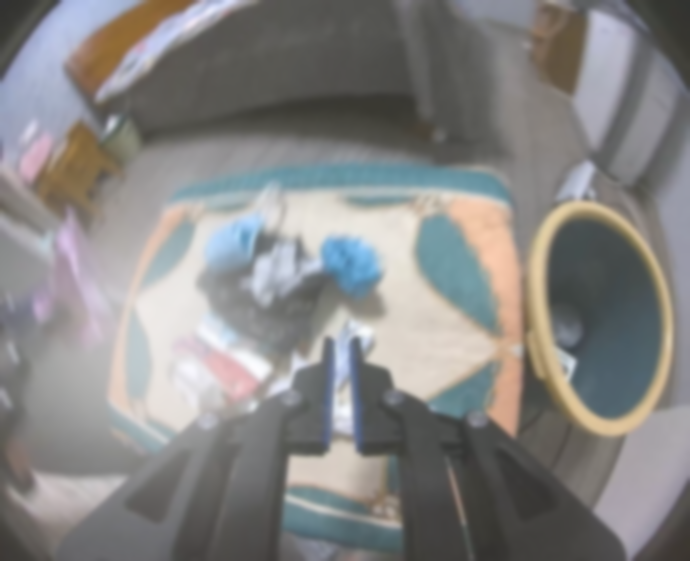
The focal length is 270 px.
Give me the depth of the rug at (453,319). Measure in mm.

216 millimeters

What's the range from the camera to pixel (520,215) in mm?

495 millimeters

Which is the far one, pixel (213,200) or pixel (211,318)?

Pixel (213,200)

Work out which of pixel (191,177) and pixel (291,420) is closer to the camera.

Pixel (291,420)

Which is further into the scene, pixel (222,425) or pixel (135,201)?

Pixel (135,201)

